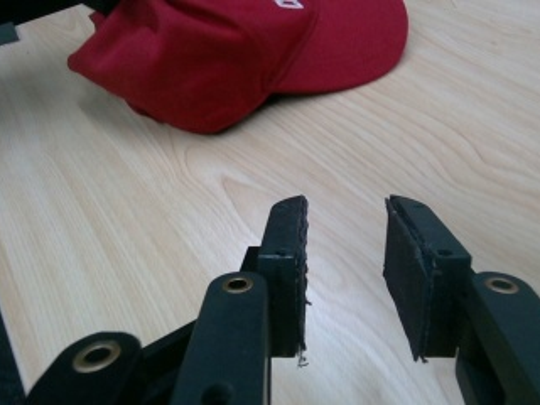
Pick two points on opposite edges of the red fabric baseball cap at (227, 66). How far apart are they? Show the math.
True span: about 22.3 cm
Endpoints: (70, 66), (392, 66)
Span in pixels = 392 - 70 = 322 px
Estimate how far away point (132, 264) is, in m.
0.192
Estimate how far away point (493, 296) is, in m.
0.067
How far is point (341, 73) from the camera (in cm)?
27.0
